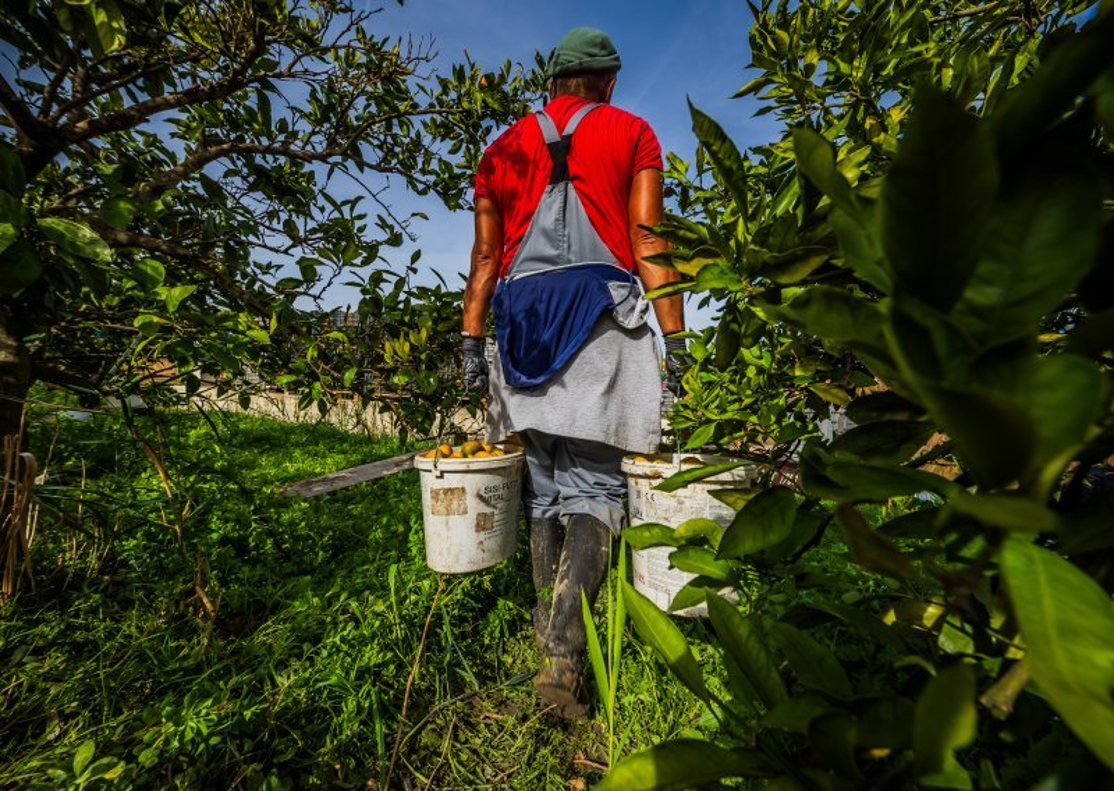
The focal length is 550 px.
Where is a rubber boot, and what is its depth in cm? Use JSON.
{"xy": [571, 614], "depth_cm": 114.4}
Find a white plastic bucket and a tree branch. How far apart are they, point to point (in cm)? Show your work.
White plastic bucket: pixel (673, 515), depth ≈ 116.1 cm
Tree branch: pixel (169, 99), depth ≈ 110.5 cm
Offset in the image plane ≈ 133.3 cm
Depth offset = 116.1 − 110.5 = 5.6 cm
Total distance = √(offset in the image plane² + depth offset²) = √(133.3² + 5.6²) = 133.4 cm
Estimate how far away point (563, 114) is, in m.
1.346
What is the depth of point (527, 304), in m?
1.308
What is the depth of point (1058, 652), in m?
0.310
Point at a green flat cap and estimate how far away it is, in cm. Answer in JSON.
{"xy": [584, 53], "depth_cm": 139.0}
